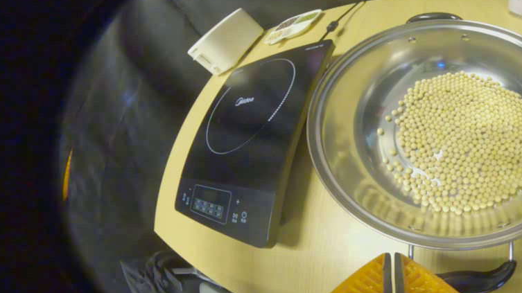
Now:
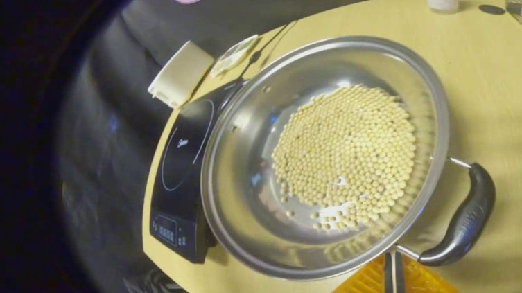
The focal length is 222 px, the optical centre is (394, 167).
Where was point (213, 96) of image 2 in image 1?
[287, 56]
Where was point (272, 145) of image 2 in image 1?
[387, 108]
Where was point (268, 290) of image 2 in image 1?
hidden
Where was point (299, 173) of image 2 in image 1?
[429, 138]
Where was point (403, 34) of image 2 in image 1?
hidden
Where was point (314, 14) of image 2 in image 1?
out of view
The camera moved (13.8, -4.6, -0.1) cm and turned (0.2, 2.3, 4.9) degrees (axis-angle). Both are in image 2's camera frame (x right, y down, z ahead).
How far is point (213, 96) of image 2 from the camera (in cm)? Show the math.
In image 1: (287, 56)
Lens distortion: too large to triangulate
Depth ≈ 30.1 cm
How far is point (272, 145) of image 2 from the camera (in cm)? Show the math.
In image 1: (387, 108)
Lens distortion: too large to triangulate
Depth ≈ 26.6 cm
